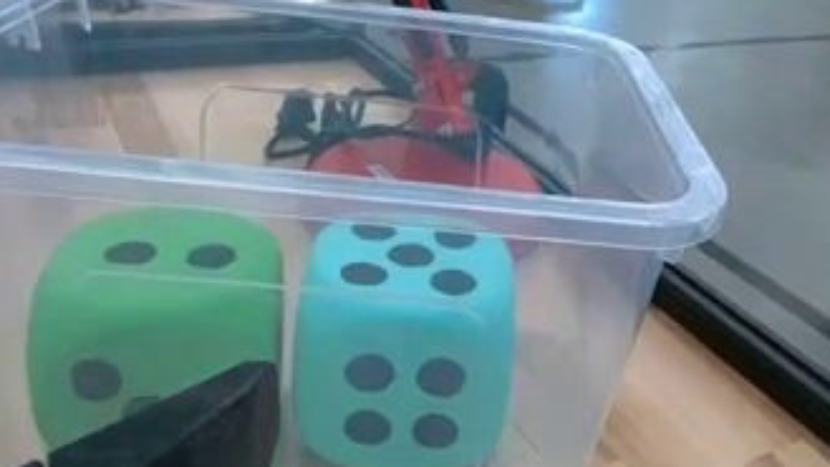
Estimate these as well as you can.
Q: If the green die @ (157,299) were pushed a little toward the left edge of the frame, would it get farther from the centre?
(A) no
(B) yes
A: (B) yes
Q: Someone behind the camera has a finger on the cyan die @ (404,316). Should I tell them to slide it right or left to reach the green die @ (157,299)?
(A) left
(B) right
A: (A) left
